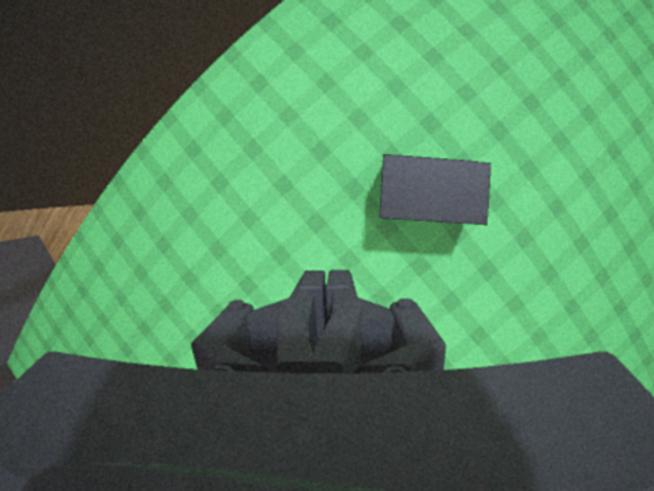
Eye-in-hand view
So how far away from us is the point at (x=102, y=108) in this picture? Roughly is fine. About 62 centimetres.
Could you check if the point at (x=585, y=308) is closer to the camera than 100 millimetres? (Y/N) N.
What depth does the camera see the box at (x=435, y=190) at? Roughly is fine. I'd estimate 23 centimetres.
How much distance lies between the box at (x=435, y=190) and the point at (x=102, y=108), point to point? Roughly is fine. It comes to 68 centimetres.
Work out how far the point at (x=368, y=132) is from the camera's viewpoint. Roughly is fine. Roughly 29 centimetres.
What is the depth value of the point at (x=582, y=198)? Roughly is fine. Looks like 27 centimetres.
